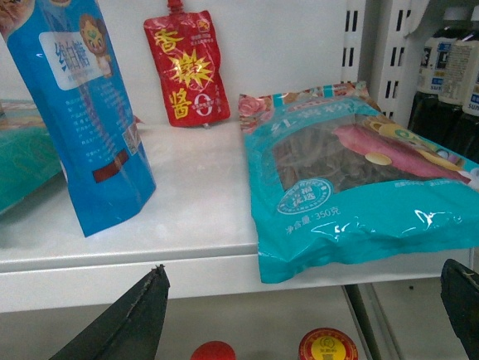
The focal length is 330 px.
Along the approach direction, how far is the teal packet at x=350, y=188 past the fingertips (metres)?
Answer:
0.139 metres in the pointing direction.
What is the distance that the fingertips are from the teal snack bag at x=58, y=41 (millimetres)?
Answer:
The gap is 221 millimetres.
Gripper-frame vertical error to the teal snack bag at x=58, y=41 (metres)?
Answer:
It's 0.055 metres up.
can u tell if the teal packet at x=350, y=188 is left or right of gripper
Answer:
Easy: right.
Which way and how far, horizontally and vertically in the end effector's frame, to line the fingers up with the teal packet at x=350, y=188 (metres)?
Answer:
It's 0.048 metres right and 0.041 metres down in the gripper's frame.
